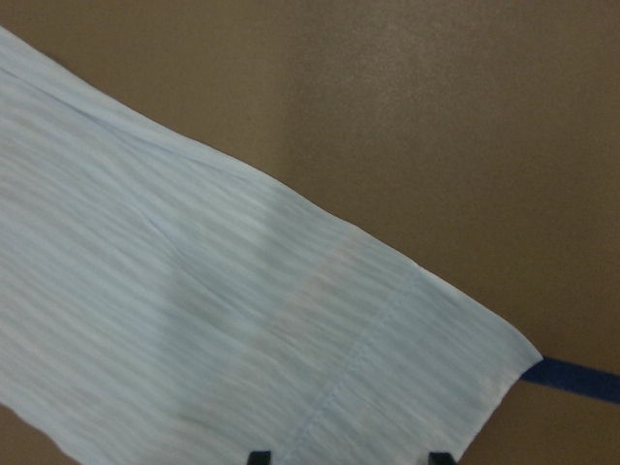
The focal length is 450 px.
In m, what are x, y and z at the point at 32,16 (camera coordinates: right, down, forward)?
(-0.104, -0.080, 0.166)

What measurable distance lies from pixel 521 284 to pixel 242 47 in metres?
0.13

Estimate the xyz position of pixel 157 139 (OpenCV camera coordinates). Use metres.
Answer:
(-0.056, -0.033, 0.162)

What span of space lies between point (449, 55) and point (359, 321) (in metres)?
0.10

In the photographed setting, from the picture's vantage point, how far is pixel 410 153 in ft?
0.53

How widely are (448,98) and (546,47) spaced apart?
4.0 cm

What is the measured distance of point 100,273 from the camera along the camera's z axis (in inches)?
6.29

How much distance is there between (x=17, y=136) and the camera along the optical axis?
163mm

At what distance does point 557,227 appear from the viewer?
0.516ft

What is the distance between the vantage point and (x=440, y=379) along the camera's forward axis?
0.510 feet

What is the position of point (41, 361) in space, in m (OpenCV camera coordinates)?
(-0.096, 0.046, 0.159)

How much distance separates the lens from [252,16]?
0.16 meters

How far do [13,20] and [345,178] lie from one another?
13.7cm

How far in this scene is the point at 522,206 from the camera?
0.518 feet

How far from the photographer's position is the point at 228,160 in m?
0.16

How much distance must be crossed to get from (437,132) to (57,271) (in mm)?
145

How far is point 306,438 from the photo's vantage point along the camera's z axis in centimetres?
15.6

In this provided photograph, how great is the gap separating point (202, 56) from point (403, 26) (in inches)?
2.90
